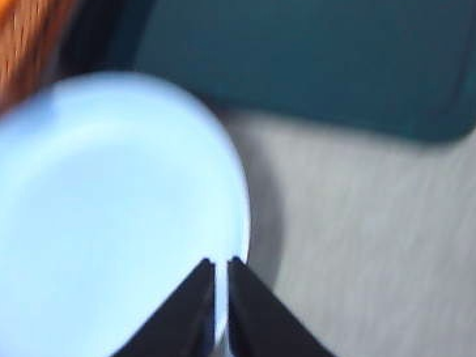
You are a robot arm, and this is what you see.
Horizontal move in the image needed to bring the light-blue plate located at (79, 209) to the basket located at (0, 69): left.
For the light-blue plate located at (79, 209) versus the basket located at (0, 69) in the camera frame, the vertical direction is down.
